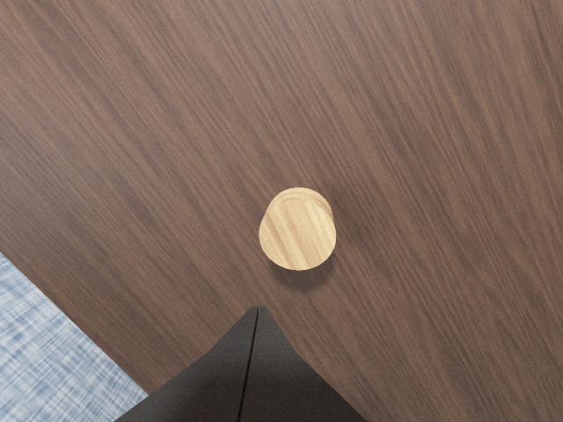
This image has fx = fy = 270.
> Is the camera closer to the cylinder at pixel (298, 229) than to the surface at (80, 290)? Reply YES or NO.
YES
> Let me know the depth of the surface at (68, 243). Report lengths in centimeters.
19.3 centimeters
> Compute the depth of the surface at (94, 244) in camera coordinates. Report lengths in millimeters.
190 millimeters
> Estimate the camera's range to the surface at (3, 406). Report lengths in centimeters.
36.5 centimeters
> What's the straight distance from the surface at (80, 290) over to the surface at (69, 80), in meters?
0.152 meters
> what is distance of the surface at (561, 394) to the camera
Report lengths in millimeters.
190 millimeters
